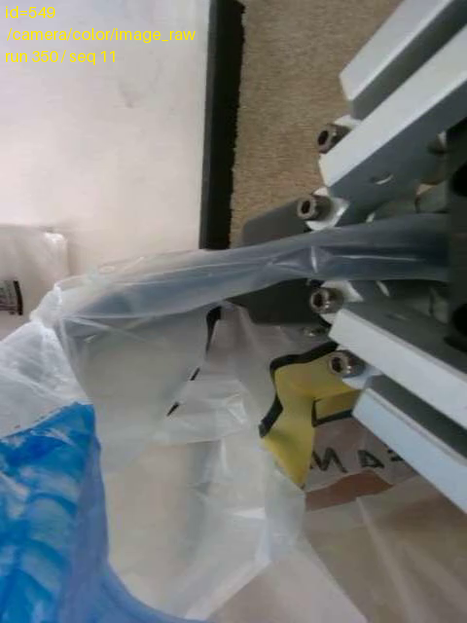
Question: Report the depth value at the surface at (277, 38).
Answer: Approximately 45.3cm.

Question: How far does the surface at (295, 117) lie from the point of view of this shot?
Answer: Somewhere near 45.5cm.

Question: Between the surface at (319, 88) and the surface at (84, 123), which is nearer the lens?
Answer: That's the surface at (84, 123).

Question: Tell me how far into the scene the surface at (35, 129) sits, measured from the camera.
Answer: 33.8cm, roughly.

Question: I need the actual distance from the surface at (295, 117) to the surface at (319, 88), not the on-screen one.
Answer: approx 4.2cm

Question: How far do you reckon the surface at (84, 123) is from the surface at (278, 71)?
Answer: 24.2cm or so.

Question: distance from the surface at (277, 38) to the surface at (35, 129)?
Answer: Looks like 31.0cm.

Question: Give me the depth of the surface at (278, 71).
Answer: 45.8cm or so.

